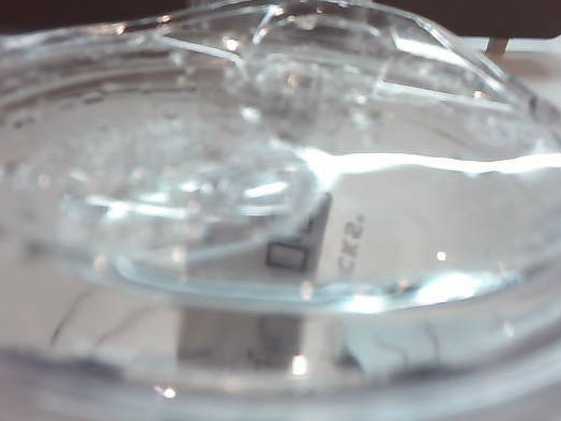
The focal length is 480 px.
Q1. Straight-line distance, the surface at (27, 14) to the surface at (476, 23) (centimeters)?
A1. 50.5 centimeters

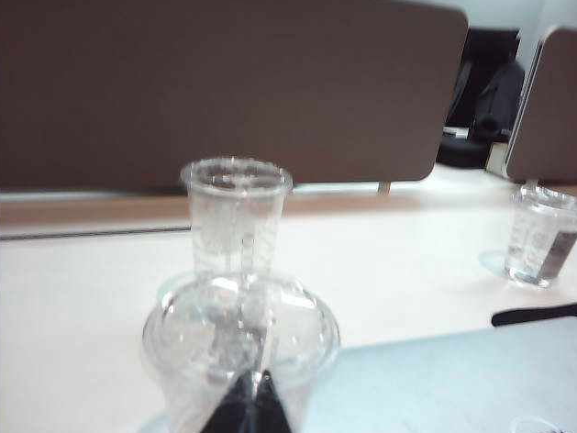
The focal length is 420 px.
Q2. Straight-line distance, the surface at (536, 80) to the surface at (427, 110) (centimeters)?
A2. 27.2 centimeters

